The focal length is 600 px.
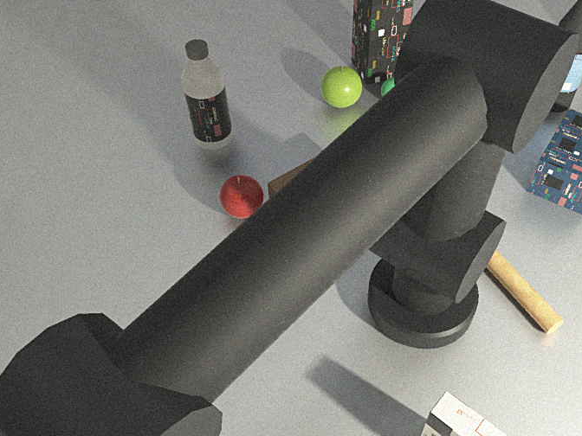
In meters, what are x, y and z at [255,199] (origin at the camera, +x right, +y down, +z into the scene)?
(-0.047, -0.025, 0.806)

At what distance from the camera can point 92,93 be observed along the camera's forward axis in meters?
1.023

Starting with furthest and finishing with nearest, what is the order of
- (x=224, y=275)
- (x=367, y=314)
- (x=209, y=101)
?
(x=209, y=101) > (x=367, y=314) > (x=224, y=275)

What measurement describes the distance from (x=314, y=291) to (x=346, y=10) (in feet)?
2.866

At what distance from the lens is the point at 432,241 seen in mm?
587

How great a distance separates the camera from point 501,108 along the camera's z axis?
434 millimetres

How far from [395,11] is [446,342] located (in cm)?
51.7

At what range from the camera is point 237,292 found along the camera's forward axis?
39.0 centimetres

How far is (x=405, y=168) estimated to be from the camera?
42.1cm

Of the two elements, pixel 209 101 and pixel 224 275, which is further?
pixel 209 101

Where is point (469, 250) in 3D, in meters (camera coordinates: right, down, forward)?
(0.173, 0.031, 0.571)

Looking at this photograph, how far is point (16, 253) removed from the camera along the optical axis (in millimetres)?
818

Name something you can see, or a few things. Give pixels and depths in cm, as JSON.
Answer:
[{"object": "box", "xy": [577, 161], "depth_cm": 79.2}, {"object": "bottle", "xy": [206, 98], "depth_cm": 85.0}]

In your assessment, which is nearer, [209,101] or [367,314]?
[367,314]

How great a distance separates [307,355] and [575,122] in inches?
20.09

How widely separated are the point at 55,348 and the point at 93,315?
0.040m

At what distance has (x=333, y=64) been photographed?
1.050m

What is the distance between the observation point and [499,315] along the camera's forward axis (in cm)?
72.4
